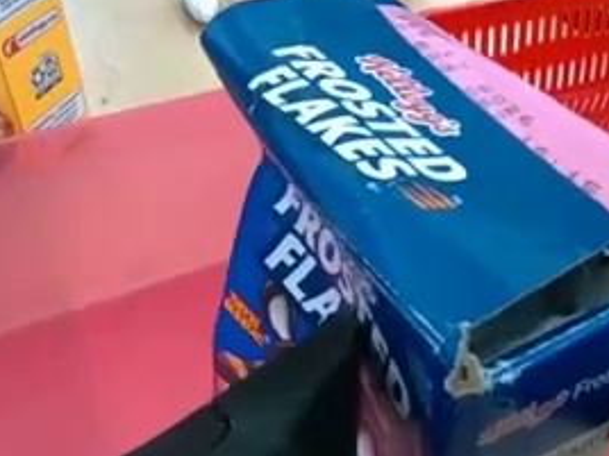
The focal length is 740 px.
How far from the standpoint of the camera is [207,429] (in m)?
0.071

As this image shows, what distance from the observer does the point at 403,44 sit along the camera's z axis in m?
0.098

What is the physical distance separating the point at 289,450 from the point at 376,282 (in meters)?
0.018

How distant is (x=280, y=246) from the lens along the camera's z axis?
113 mm

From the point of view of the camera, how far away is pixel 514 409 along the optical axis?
0.242 ft

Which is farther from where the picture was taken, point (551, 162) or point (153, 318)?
point (153, 318)

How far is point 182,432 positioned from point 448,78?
5.2 centimetres

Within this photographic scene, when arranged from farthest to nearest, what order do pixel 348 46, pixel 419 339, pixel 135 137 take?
pixel 135 137 → pixel 348 46 → pixel 419 339

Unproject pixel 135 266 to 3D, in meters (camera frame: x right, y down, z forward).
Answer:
(-0.058, 0.013, 0.270)

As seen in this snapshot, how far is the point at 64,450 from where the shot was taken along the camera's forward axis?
0.750ft

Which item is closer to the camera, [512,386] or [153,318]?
[512,386]

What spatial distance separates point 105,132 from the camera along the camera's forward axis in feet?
0.777

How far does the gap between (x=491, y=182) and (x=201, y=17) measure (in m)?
0.365

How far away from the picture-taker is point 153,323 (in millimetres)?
262

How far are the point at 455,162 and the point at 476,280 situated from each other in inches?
0.65

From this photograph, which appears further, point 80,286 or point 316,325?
point 80,286

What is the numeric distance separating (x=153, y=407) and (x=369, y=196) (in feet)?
0.579

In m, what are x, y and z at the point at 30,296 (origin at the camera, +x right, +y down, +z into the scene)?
(-0.089, 0.023, 0.261)

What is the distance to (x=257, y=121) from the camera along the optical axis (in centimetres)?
9.5

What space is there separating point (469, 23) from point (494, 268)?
266mm

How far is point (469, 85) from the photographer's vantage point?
0.090 meters

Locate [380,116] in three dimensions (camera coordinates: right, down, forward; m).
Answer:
(0.009, -0.013, 0.088)

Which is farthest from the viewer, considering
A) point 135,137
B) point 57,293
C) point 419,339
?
point 57,293
